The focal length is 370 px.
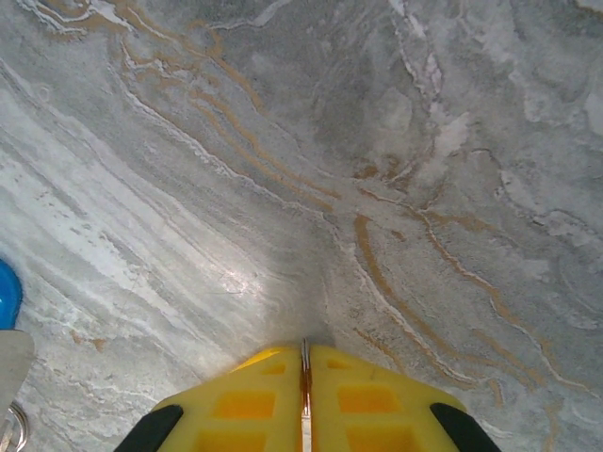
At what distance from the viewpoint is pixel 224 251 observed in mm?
96

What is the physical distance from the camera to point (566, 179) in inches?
3.07

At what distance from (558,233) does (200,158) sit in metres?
0.085

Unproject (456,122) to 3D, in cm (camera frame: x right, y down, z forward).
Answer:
(3.3, -2.2, 7.9)

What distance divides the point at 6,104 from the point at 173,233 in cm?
5.6

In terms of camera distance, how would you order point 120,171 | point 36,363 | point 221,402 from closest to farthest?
point 221,402 < point 120,171 < point 36,363

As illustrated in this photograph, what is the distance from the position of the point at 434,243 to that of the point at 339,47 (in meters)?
0.049

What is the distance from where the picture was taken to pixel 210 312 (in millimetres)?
101

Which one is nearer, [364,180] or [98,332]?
[364,180]

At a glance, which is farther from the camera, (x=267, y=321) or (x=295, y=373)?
(x=267, y=321)

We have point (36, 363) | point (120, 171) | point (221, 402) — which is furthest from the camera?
point (36, 363)

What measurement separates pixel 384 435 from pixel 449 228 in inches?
1.85

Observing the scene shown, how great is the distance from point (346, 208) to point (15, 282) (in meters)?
0.101

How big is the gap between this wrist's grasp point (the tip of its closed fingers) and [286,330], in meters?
0.010

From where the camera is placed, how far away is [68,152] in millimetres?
97

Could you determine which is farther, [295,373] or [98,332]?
[98,332]

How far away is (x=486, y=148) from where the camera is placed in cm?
7.9

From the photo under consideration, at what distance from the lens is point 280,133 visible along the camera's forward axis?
8.6 cm

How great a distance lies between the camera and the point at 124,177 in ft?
0.314

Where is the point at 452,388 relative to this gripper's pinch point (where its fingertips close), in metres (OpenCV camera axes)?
(0.037, 0.006, 0.001)

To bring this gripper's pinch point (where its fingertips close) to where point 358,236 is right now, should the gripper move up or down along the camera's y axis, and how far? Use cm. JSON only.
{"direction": "up", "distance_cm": 3.3}

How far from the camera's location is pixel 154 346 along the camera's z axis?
0.351ft

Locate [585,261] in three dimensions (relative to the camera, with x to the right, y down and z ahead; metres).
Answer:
(0.063, 0.008, 0.081)

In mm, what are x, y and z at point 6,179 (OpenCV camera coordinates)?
(-83, -13, 102)

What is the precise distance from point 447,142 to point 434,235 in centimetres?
2.1

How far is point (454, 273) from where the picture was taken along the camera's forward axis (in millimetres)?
87

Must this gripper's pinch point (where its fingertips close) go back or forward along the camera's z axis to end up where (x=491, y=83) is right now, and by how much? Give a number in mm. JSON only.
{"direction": "back", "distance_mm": 17}
